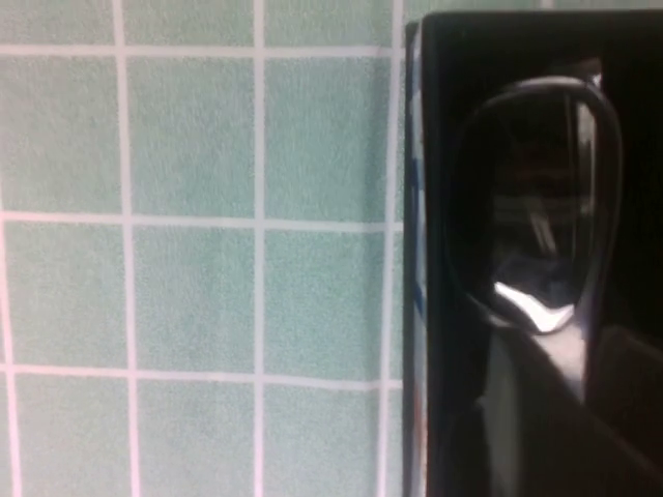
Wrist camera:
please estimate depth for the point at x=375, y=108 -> approximately 0.18 meters
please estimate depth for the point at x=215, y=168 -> approximately 0.18 meters
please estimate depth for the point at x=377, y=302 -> approximately 0.19 meters
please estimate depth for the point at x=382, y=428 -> approximately 0.19 meters
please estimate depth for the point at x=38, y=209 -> approximately 0.19 meters
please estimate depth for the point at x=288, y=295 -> approximately 0.19 meters
